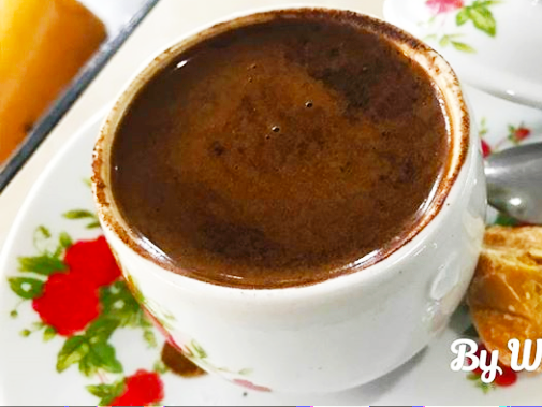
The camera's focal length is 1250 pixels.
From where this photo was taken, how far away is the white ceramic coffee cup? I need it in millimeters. 236 mm
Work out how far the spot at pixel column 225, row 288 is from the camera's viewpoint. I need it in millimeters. 237 mm
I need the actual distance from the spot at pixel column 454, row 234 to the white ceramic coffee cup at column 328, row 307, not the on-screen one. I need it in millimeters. 30 mm
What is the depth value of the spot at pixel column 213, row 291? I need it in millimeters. 237 mm
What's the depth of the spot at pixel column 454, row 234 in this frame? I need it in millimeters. 247 mm
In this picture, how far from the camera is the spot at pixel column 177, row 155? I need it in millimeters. 261 mm
